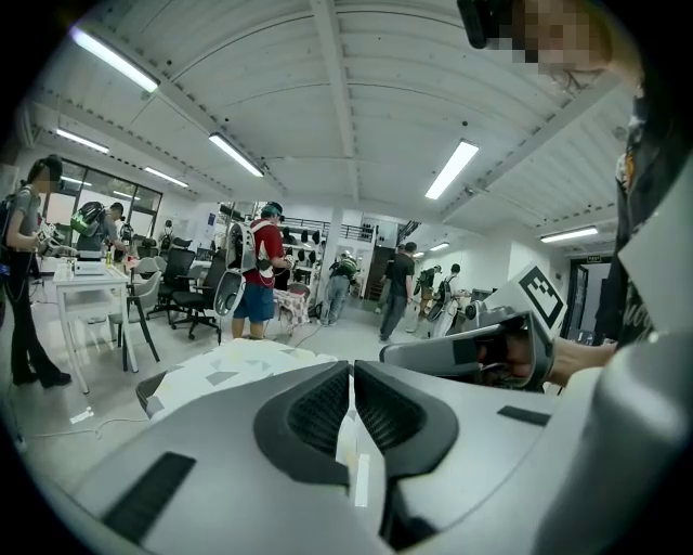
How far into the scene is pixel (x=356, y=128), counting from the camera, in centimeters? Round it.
~164 cm.
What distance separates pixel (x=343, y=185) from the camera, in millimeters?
~3269 mm.
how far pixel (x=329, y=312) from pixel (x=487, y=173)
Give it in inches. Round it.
~145 in.
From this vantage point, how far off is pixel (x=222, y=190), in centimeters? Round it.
~372 cm.
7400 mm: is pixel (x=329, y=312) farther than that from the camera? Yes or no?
No.
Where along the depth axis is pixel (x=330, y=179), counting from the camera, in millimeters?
~3086 mm.
